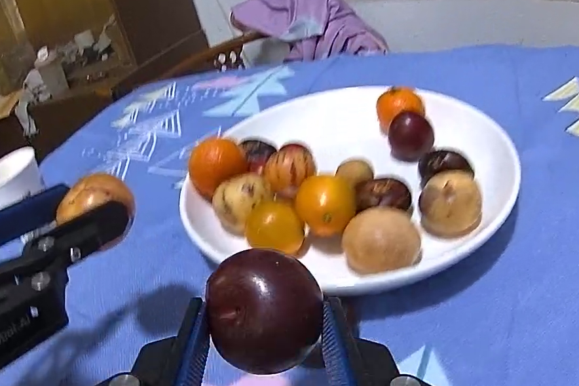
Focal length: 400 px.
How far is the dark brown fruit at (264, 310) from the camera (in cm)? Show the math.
Actual size ≈ 3.9 cm
Endpoints: (264, 249), (264, 374)
Size in pixels = 374 - 249 = 125 px
Distance = focal length · actual size / size in pixels = 400 · 3.9 / 125 = 12.5 cm
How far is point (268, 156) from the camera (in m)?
0.341
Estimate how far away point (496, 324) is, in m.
0.193
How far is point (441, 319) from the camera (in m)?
0.207
